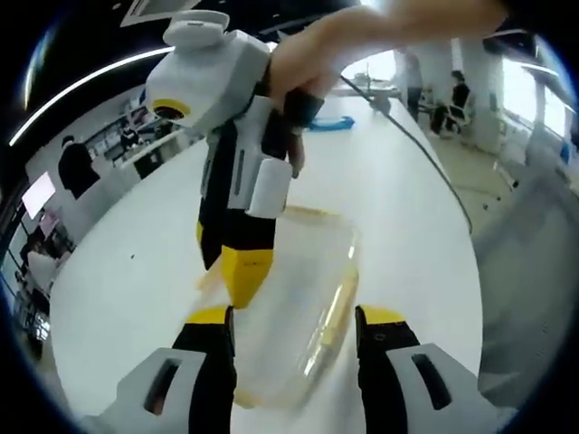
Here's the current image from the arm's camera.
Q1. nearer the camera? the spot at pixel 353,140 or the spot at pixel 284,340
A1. The spot at pixel 284,340.

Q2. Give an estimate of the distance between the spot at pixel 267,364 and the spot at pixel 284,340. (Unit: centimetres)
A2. Roughly 3.3 cm.

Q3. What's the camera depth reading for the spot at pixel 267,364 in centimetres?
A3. Roughly 14.7 cm.

